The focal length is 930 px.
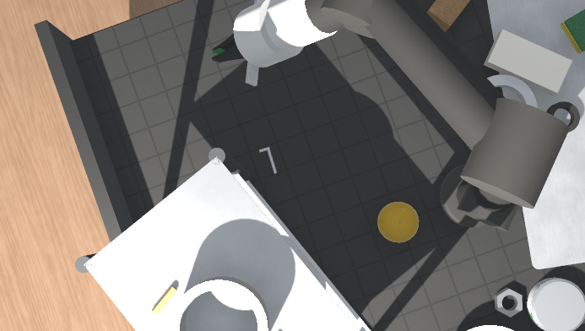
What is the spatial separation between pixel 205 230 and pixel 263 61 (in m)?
0.264

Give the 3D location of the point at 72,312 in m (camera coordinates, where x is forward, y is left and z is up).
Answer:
(2.160, 0.515, -0.344)

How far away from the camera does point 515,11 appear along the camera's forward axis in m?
1.489

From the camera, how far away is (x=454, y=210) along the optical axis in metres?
1.439

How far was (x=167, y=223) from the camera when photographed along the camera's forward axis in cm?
94.7

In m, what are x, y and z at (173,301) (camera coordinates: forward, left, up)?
(0.943, 0.121, -0.138)

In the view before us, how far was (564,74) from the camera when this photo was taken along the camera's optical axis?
145.0 cm

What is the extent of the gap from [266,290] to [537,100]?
719 millimetres

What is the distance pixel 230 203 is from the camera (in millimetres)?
947

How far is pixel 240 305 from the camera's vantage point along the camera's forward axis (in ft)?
3.091

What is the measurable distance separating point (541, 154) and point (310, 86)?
2.166ft

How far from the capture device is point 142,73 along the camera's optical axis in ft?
4.880

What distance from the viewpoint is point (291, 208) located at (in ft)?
4.841

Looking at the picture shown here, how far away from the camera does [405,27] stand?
0.947 metres

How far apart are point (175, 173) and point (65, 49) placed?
259 mm

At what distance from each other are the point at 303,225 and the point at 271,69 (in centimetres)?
25.4

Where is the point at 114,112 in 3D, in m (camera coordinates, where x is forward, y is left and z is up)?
(1.484, 0.286, 0.085)

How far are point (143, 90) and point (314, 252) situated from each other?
0.378 meters
